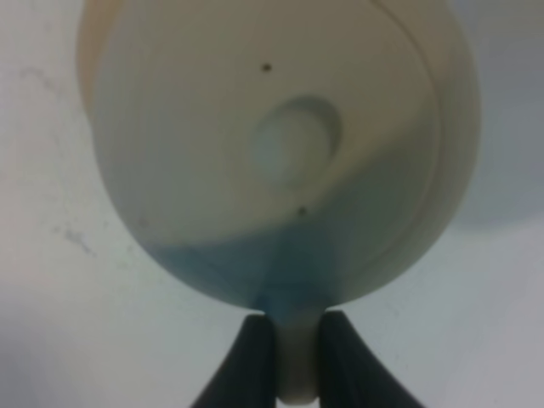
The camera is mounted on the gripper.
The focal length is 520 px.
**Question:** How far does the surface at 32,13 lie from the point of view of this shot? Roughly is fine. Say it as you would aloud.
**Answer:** eighteen centimetres

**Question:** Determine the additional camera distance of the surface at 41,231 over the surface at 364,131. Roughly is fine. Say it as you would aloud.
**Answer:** four centimetres

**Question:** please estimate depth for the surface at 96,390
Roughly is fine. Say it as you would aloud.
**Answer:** twenty-three centimetres

